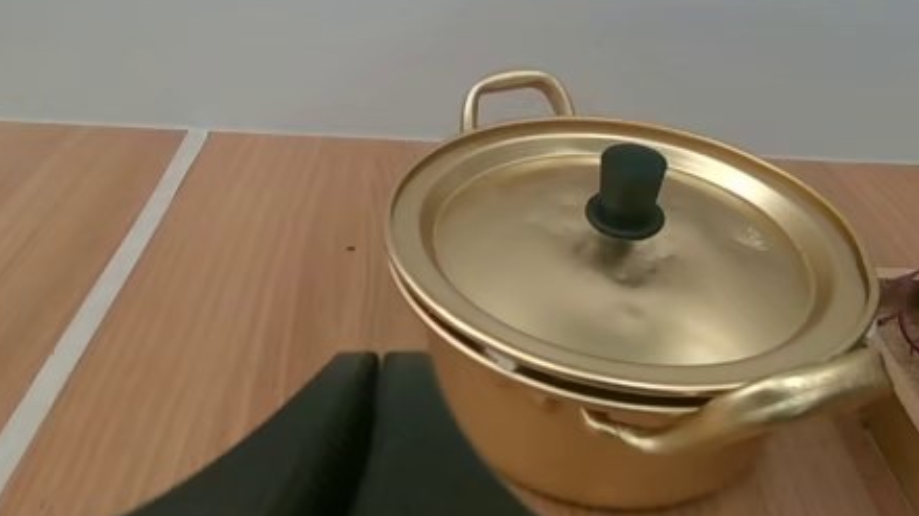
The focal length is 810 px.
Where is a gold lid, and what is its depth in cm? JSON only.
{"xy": [755, 283], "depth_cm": 27.0}
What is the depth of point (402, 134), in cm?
49.8
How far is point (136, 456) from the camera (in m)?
0.28
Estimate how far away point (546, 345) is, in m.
0.23
